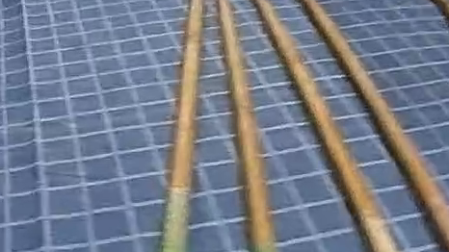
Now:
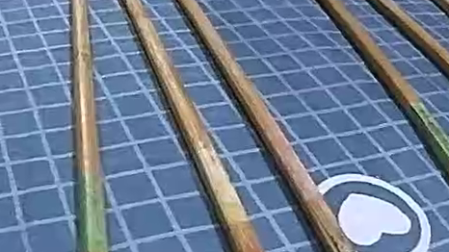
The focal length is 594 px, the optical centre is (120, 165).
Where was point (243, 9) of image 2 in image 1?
[391, 50]
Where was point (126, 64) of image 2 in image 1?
[285, 116]
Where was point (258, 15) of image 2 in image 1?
[407, 58]
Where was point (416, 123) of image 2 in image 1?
out of view
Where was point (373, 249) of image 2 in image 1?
out of view
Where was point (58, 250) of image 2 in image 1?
out of view
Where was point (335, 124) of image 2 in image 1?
out of view
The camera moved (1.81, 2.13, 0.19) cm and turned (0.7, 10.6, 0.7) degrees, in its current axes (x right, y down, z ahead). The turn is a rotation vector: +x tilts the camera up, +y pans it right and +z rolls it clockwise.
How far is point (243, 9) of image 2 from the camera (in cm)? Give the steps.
Match in image 1: (391, 50)
Lens distortion: too large to triangulate
Depth by eye ~ 25.5 cm
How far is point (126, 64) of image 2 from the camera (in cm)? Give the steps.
Match in image 1: (285, 116)
Lens distortion: too large to triangulate
Depth by eye ~ 21.5 cm
